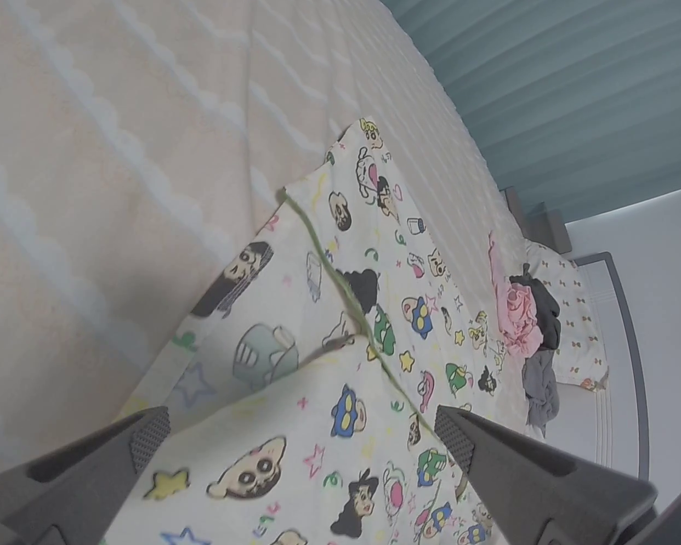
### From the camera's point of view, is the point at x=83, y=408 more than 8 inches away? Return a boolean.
False

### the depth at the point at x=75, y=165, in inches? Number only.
4.2

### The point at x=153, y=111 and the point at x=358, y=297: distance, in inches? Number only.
8.2

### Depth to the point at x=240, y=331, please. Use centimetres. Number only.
15.8

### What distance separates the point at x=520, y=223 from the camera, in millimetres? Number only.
1475

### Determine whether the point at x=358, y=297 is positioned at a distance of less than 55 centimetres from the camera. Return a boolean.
True

